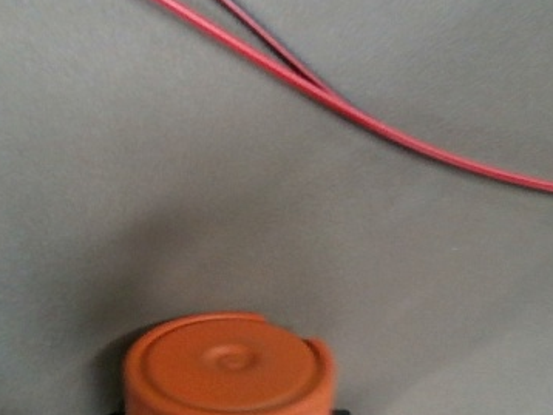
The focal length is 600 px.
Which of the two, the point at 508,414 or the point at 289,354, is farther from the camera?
the point at 508,414

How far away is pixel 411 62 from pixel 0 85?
92mm

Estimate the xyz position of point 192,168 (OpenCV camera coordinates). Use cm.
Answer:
(-2.0, -0.9, 13.9)

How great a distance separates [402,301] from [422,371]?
24 mm

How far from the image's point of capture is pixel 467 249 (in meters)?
0.161

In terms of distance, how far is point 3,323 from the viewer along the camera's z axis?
14.1cm

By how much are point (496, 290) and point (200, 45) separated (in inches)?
4.09

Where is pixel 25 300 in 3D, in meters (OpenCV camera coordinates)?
(-0.059, 0.022, 0.140)

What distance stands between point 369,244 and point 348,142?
0.028 m

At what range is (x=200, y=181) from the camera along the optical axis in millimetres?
140

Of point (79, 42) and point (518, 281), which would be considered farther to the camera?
point (518, 281)

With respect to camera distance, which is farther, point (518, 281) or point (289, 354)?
point (518, 281)

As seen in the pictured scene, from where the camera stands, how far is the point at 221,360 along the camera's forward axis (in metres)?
0.133

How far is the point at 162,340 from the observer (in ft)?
0.454

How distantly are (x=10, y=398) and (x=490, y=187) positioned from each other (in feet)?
0.438

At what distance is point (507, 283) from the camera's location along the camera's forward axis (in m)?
0.167

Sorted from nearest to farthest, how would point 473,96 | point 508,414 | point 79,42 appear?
point 79,42, point 473,96, point 508,414

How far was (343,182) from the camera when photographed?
148 mm

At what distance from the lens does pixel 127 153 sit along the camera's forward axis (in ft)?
0.443

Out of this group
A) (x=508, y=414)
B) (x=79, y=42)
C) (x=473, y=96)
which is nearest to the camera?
(x=79, y=42)

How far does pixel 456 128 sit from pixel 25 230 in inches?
4.17

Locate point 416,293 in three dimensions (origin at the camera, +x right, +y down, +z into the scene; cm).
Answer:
(3.8, 2.3, 16.2)

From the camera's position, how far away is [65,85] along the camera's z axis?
12.8 centimetres
